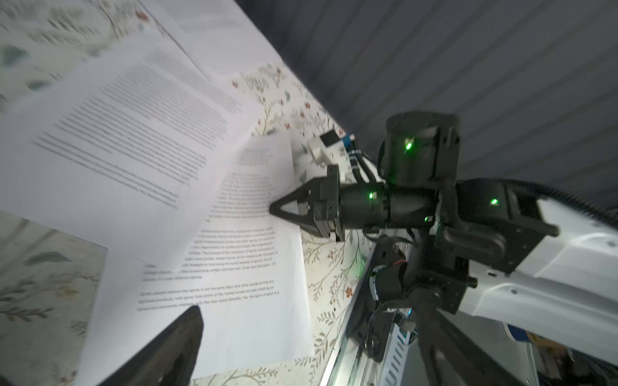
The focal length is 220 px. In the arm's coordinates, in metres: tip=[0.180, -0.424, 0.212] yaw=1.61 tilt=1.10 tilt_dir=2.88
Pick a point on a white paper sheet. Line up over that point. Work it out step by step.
White paper sheet: pixel (119, 148)
Where the gripper would land: (215, 329)
Error right in the image ~ -0.146 m
Error up in the image ~ 0.171 m
Image right, in the arm's axes = (cos(yaw), sin(yaw)) = (cos(1.61), sin(1.61)) = (-0.039, 0.999)
Image up, in the arm's axes = (-sin(yaw), cos(yaw)) = (-0.999, -0.039)
Move = error right * image right + error up * image up = -0.146 * (-0.039, 0.999) + 0.171 * (-0.999, -0.039) = (-0.165, -0.153) m
Goal = tip + move = (0.180, -0.424) + (-0.165, -0.153) = (0.015, -0.577) m
Length of the move = sqrt((-0.165)**2 + (-0.153)**2) = 0.225 m
Lined up already (within 0.02 m)? 0.225 >= 0.02, so no
